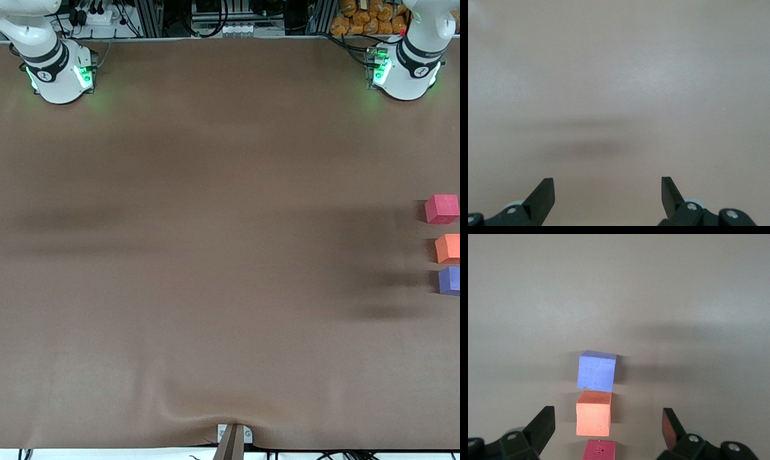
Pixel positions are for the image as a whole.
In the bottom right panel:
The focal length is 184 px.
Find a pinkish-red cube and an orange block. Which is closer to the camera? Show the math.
Pinkish-red cube: at (599, 450), depth ≈ 36.7 cm
Orange block: at (594, 413), depth ≈ 32.3 cm
Compare the depths: 32.3 < 36.7
Answer: orange block
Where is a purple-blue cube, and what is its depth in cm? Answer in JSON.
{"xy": [596, 370], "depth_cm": 31.4}
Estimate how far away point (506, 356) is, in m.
0.371
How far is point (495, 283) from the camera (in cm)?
35.0
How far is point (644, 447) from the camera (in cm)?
39.6
